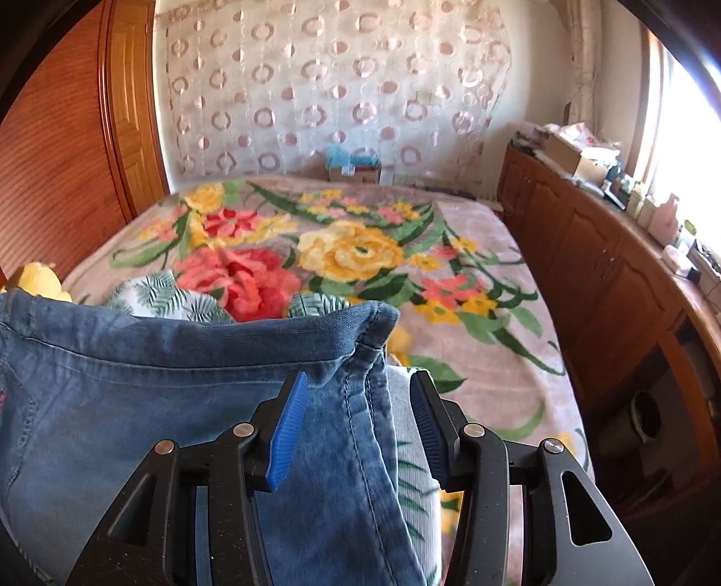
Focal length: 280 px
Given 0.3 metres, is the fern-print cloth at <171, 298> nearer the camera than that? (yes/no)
no
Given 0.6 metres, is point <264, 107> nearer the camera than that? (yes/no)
no
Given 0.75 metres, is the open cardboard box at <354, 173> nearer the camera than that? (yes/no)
no
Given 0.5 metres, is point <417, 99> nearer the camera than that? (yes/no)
no
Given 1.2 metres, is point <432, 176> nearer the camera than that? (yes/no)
no
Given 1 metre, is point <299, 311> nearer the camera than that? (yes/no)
yes
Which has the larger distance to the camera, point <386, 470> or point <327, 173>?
Point <327, 173> sits farther back.
